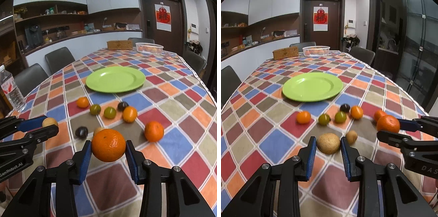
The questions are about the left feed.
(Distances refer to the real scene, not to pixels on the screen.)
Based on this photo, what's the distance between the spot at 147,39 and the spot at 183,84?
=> ~108.4 centimetres
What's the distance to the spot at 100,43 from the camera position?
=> 182.8 centimetres.
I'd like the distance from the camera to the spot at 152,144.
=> Approximately 17.6 centimetres.
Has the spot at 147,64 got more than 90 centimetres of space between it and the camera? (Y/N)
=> N
